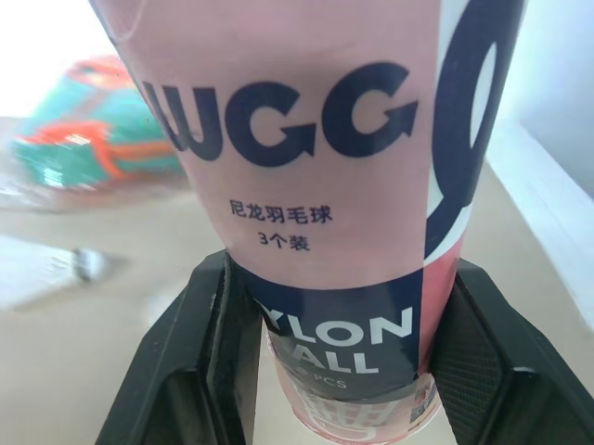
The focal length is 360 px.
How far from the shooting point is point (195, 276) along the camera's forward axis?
6.9 cm

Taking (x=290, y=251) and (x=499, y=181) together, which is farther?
(x=499, y=181)

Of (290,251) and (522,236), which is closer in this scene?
(290,251)

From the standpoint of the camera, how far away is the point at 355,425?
8.6 centimetres

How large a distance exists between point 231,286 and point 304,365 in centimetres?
2.3

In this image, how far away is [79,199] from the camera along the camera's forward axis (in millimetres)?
399

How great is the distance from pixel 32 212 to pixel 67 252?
0.103 metres

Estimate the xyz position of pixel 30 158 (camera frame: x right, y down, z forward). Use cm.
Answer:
(-28.5, -7.0, 38.5)

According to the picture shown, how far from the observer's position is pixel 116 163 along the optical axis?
15.36 inches

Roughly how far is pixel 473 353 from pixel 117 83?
1.614 ft

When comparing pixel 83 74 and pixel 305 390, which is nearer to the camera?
pixel 305 390

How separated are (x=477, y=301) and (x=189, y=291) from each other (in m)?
0.051

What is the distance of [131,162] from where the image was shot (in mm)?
394

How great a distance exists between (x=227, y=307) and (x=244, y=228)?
0.052 ft

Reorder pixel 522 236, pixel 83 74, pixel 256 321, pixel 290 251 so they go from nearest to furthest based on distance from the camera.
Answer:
pixel 290 251 → pixel 256 321 → pixel 522 236 → pixel 83 74

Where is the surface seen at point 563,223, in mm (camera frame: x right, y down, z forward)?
(251, -1, 335)

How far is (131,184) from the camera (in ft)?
1.342

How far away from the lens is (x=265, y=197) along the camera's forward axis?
50 mm

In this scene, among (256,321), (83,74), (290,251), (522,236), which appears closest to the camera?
(290,251)

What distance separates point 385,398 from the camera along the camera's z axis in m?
0.077

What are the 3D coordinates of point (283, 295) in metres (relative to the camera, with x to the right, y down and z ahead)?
(-0.002, 0.012, 0.061)

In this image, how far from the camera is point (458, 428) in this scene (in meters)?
0.066

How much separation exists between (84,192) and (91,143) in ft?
0.191
